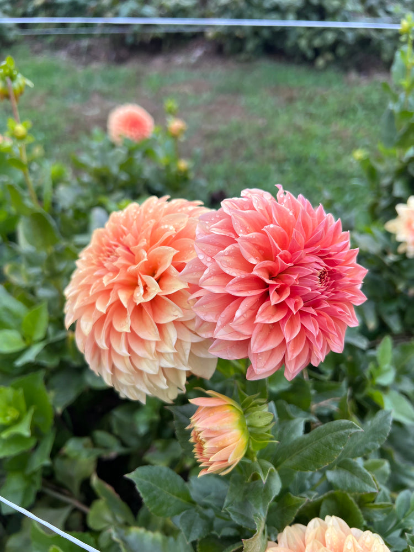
depth of the surface at column 128, row 188
(Unit: inches) Answer: Roughly 35.1 in
What's the range from the camera to the blurred background flower @ column 129, row 123, in inches? Answer: Roughly 38.5 in
Straight-line distance, the layered petal rosette @ column 139, row 301 to the green sepal on bud @ column 258, row 422, in inches? Answer: Roughly 4.3 in
Of the two, the green stem @ column 21, row 146 and the layered petal rosette @ column 139, row 301, which one is farther back? Answer: The green stem
Camera distance of the surface at column 222, row 277, in inches? Answer: Roughly 13.8 in
Need the closer of the surface at column 25, row 388 and the green leaf @ column 315, row 447 to the camera. Answer: The green leaf @ column 315, row 447
